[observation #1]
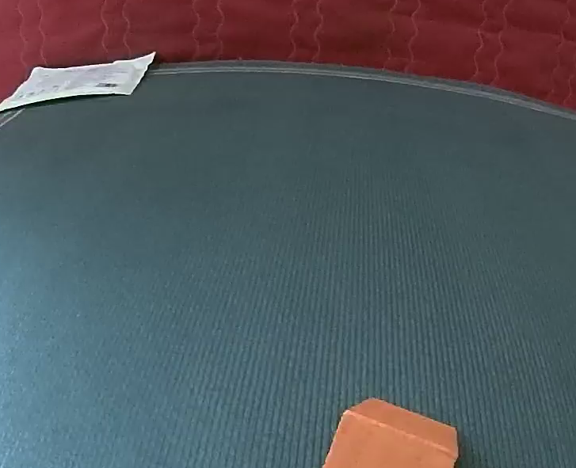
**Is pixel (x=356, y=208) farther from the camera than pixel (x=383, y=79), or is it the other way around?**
Pixel (x=383, y=79) is deeper.

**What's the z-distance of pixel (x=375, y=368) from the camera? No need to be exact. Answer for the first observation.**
17 cm from the camera.

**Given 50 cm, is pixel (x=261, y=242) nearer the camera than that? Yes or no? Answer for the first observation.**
Yes.

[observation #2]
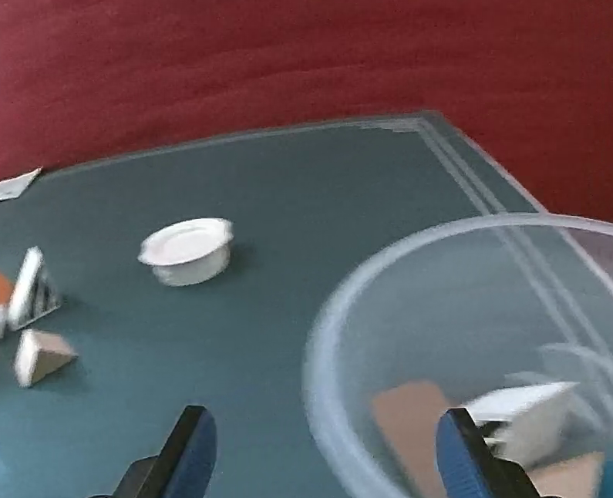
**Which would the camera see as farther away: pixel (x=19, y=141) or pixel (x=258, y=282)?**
I'd go with pixel (x=19, y=141).

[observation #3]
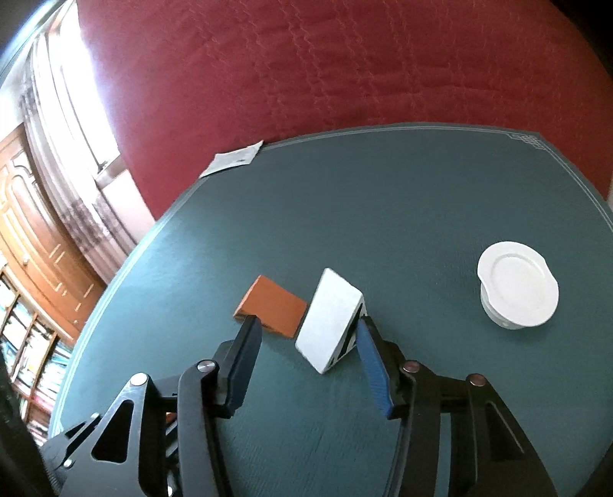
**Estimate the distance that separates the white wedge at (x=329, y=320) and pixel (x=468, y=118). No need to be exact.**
Best guess: 51 cm.

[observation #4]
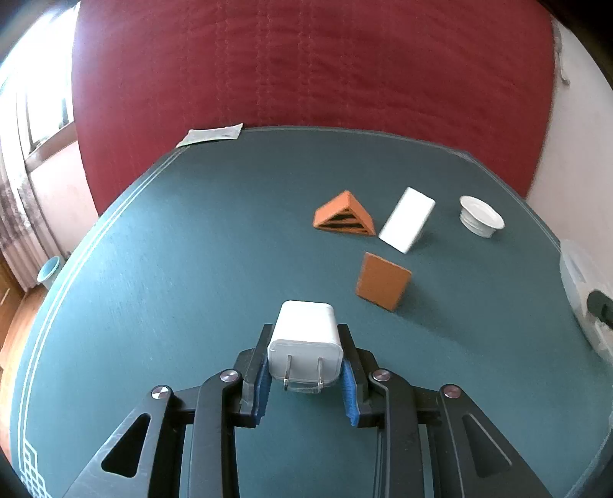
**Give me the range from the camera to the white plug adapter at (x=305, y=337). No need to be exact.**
It's about 8 cm away.

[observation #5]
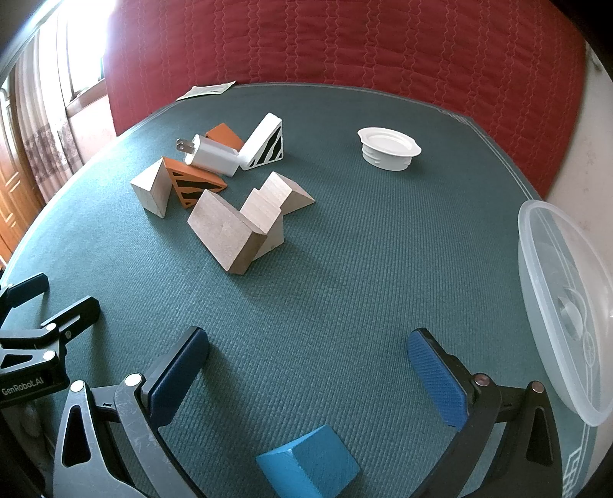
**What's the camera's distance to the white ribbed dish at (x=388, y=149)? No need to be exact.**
The camera is 21 cm from the white ribbed dish at (x=388, y=149).

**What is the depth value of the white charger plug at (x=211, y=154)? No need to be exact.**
About 18 cm from the camera.

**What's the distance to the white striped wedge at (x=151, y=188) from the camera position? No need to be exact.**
Depth: 15 cm.

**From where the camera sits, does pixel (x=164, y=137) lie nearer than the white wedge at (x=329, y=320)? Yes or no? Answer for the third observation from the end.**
No.

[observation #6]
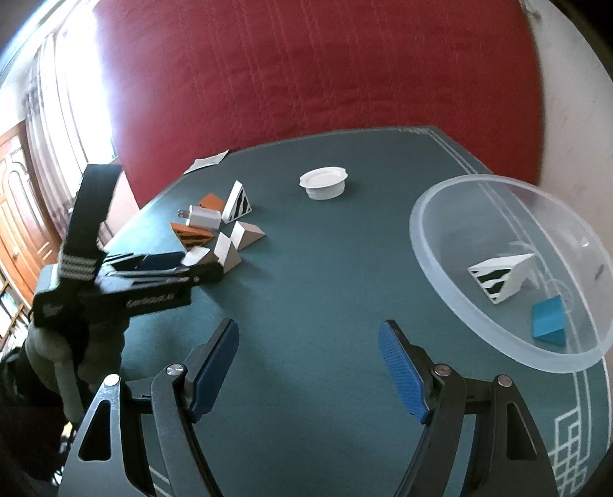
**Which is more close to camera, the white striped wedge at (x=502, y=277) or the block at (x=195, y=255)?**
The white striped wedge is nearer the lens.

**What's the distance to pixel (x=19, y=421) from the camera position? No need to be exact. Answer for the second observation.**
22 cm or so.

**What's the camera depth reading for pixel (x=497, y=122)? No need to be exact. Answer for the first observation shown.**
That's 41 cm.

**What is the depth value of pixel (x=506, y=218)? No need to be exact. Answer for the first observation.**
Pixel (x=506, y=218) sits about 26 cm away.

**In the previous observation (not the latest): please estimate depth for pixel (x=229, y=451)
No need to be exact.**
Maybe 8 cm.

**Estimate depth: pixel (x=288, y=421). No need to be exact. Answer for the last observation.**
Estimated at 11 cm.

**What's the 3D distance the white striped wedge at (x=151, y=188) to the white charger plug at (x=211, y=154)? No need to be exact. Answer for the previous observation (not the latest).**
~6 cm

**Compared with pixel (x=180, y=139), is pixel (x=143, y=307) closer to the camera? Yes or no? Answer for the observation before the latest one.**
Yes.

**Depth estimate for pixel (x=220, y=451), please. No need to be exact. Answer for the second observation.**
Pixel (x=220, y=451) sits about 19 cm away.

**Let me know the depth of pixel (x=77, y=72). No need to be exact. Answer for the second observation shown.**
Maybe 67 cm.

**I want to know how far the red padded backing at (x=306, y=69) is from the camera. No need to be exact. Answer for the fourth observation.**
Maybe 42 cm.

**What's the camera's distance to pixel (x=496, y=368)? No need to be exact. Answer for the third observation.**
I'd say 10 cm.

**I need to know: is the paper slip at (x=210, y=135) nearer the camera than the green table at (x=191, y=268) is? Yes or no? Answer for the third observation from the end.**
No.

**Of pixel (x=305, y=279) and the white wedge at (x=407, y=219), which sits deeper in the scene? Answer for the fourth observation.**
It's the white wedge at (x=407, y=219).

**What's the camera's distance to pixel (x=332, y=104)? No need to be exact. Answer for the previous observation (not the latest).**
Maybe 36 cm.

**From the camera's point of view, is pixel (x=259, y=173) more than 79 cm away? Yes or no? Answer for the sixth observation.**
No.

